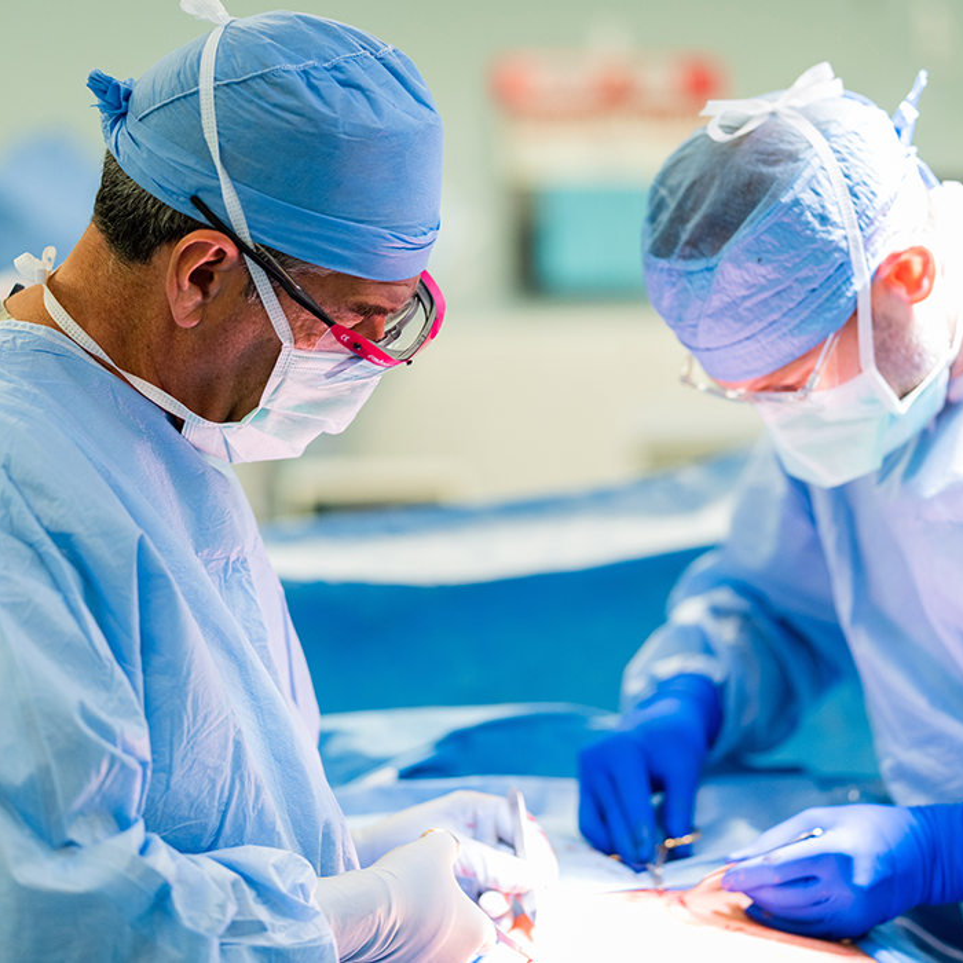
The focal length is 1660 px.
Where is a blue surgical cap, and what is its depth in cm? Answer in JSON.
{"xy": [293, 142], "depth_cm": 107.6}
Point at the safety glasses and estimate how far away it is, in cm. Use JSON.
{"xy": [396, 321], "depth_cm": 117.2}
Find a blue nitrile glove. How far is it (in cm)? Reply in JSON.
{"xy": [872, 864], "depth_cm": 126.8}
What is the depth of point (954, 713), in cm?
139.4
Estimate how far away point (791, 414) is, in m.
1.37
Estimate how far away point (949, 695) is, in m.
1.40
